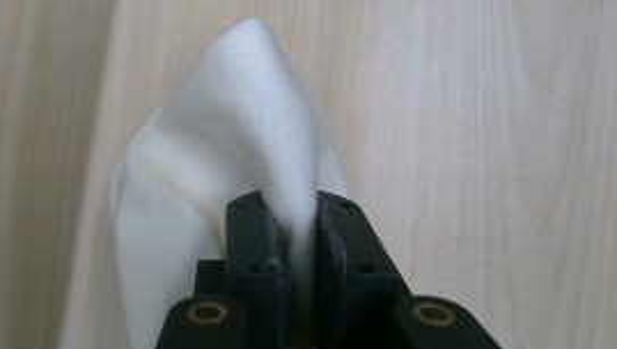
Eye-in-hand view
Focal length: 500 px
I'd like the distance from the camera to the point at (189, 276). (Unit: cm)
Around 12.0 centimetres.
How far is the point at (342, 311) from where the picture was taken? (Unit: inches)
Around 3.1 inches.
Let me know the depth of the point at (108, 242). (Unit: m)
Around 0.136 metres.
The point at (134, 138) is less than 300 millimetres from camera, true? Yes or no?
Yes.
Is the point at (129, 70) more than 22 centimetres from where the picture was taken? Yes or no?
No.
